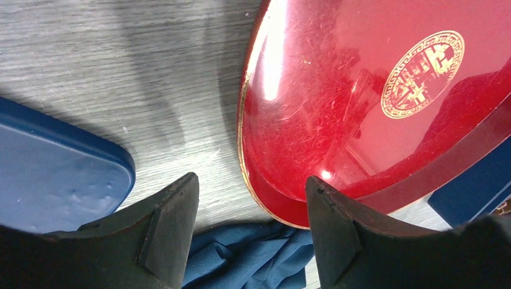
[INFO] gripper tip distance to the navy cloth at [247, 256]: 4.3 inches.
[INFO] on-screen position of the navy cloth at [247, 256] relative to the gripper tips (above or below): Below.
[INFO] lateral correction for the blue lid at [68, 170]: Left.
